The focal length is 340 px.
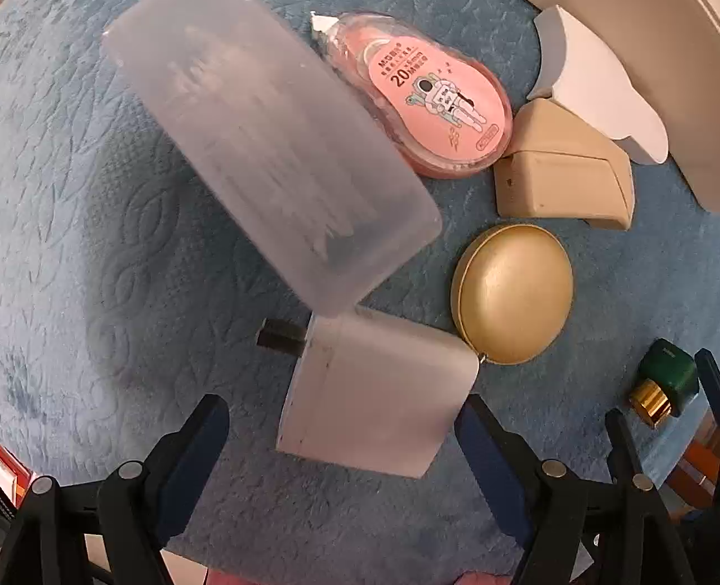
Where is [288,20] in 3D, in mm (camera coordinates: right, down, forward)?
(-25, -104, 98)

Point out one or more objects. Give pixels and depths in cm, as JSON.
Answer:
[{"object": "blue-covered desk", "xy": [58, 270], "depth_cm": 10.6}, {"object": "gold round case", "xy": [513, 293], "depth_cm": 11.5}, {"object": "small frosted white box", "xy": [376, 393], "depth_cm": 10.2}, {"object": "taller frosted case", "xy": [270, 159], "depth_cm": 6.2}, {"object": "beige wedge", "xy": [566, 170], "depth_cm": 10.1}, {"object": "pink correction tape", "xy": [443, 103], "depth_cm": 9.7}]

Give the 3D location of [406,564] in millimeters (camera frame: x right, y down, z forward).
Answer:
(33, 172, 166)

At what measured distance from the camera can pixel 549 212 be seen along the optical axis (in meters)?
0.10

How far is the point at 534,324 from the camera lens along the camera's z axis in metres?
0.12

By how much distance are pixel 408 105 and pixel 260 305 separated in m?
0.09

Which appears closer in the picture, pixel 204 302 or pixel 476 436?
pixel 476 436

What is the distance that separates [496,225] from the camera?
0.12 meters

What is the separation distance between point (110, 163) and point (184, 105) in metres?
0.08

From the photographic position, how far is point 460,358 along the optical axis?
104mm

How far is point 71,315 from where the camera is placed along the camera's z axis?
0.363ft

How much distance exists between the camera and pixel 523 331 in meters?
0.12

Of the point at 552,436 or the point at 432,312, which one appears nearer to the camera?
the point at 432,312

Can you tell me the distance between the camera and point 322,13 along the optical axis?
0.326 ft

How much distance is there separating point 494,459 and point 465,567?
179 mm

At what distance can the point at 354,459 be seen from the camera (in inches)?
4.23

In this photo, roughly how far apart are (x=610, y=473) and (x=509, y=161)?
176 millimetres

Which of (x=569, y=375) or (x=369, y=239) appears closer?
(x=369, y=239)
